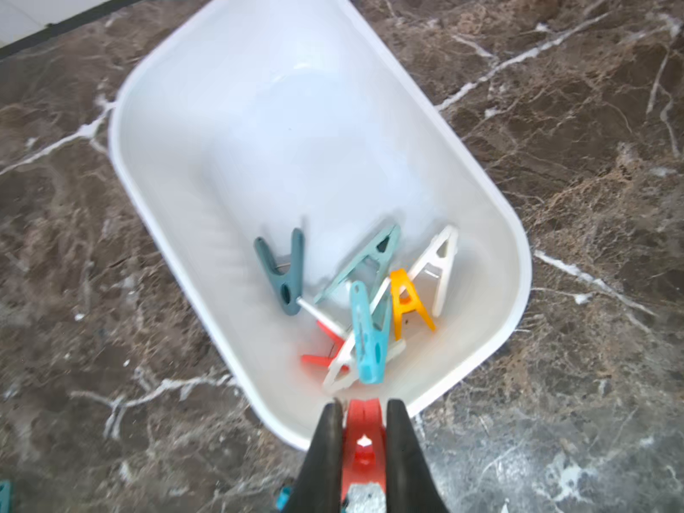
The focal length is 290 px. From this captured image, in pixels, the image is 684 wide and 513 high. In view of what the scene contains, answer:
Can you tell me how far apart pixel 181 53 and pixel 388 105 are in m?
0.133

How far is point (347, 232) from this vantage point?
21.8 centimetres

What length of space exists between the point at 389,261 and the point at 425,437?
119 mm

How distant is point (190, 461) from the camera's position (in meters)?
0.230

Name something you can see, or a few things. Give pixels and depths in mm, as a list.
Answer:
- clothespins (368, 337): 170 mm

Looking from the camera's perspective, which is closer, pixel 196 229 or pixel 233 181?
pixel 196 229

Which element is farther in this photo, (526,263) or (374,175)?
(374,175)

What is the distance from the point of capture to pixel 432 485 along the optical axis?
6.1 centimetres

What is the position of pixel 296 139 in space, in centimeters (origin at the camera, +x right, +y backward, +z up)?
(-3.5, -23.1, 8.7)

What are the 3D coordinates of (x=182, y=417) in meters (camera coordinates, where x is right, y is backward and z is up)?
(-0.123, -0.234, -0.116)

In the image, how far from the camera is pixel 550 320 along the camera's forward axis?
0.623 ft

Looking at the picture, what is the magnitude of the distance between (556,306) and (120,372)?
1.103ft

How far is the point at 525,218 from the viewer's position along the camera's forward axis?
197 millimetres

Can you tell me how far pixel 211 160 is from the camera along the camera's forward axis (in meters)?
0.238

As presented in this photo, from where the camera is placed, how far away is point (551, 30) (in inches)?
8.01

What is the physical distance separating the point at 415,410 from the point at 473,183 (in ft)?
0.368

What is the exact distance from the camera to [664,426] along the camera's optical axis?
172 millimetres

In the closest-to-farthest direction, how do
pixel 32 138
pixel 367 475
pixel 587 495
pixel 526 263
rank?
1. pixel 367 475
2. pixel 526 263
3. pixel 587 495
4. pixel 32 138
